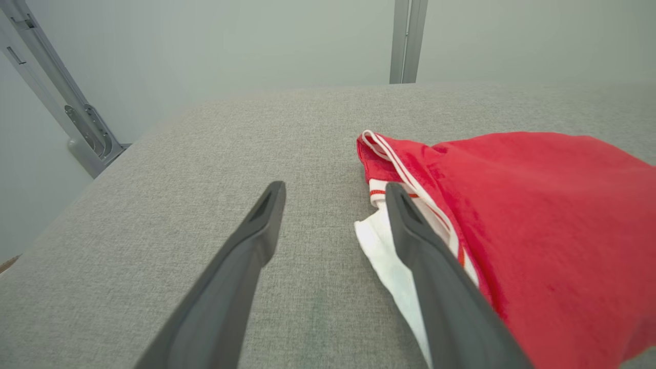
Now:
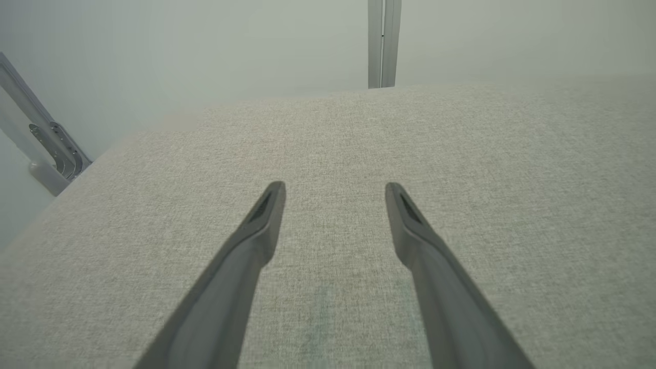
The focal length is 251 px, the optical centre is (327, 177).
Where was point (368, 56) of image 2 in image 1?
[392, 53]
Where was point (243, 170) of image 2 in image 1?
[284, 149]
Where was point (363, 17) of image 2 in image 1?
[389, 15]
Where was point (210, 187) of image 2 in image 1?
[255, 162]
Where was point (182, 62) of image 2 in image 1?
[213, 53]
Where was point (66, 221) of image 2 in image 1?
[124, 186]
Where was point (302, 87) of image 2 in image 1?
[325, 82]
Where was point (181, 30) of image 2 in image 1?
[214, 22]
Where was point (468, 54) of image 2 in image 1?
[490, 56]
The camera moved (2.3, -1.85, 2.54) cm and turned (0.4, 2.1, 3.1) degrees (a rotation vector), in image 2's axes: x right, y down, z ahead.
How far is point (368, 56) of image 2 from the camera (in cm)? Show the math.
Match in image 1: (392, 53)
Lens distortion: small
Corrected for the turn = (392, 53) rotated by (-0.4, -2.1, -3.1) degrees = (375, 53)
Disparity in x = 375 − 368 = 7 px, too small to triangulate
Depth by eye ≈ 63.0 cm
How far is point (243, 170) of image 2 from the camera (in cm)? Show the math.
Match in image 1: (284, 149)
Lens distortion: small
Corrected for the turn = (284, 149) rotated by (-0.4, -2.1, -3.1) degrees = (273, 153)
Disparity in x = 273 − 243 = 30 px
Pixels from centre = 273 − 327 = -54 px
Depth = (focal length × move right − pixels from centre × move ahead) / disparity = (251 × 2.3 − (-54) × 2.54) / 30 = (577.3 − (-137.16)) / 30 = 714.46 / 30 = 23.8 cm
